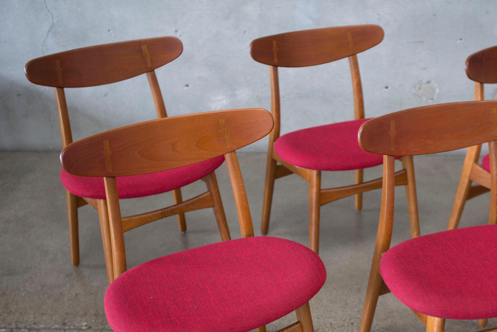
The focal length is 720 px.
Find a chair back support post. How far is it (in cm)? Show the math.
Pixel: (115, 226)
Endpoints: (110, 176), (119, 274)
Size in the image = √((119 − 110)² + (274 − 176)²) = 98 px
Real size ≈ 21.4 cm
Distance from the camera = focal length × real size ÷ size in the image = 720 × 21.4 ÷ 98 = 157.2 cm
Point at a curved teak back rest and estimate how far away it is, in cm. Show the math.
Pixel: (167, 155)
Endpoints: (67, 171), (271, 128)
Size in the image = √((271 − 67)² + (171 − 128)²) = 208 px
Real size ≈ 46.0 cm
Distance from the camera = focal length × real size ÷ size in the image = 720 × 46.0 ÷ 208 = 159.2 cm
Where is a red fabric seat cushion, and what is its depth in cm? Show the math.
Pixel: (213, 291)
Endpoints: (106, 314), (325, 267)
Size in the image = √((325 − 106)² + (314 − 267)²) = 224 px
Real size ≈ 47.4 cm
Distance from the camera = focal length × real size ÷ size in the image = 720 × 47.4 ÷ 224 = 152.4 cm
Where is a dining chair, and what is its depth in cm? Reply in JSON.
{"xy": [201, 270], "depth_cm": 159.5}
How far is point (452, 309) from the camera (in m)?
1.48
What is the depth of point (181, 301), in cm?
150.0
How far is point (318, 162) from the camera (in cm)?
214.0
